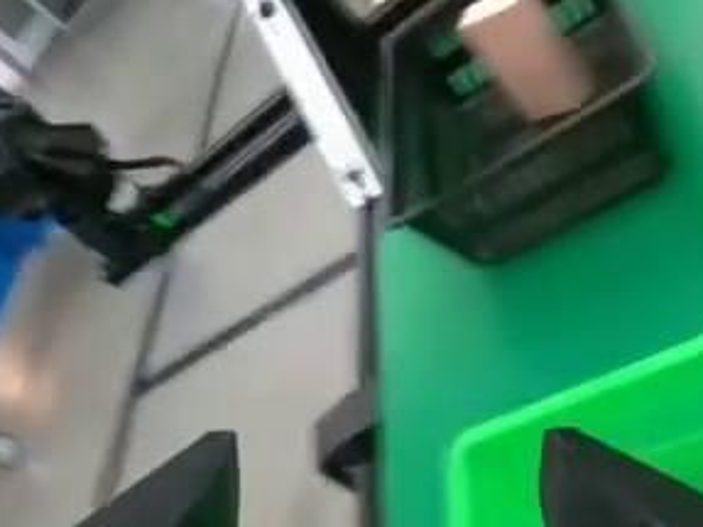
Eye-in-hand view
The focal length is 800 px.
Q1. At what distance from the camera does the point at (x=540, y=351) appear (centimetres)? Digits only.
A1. 29.9

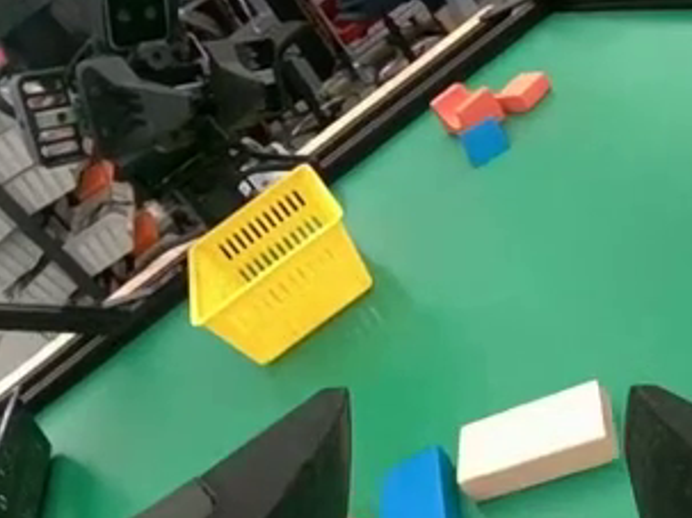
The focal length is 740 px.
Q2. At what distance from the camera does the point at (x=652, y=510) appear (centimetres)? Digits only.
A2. 9.0

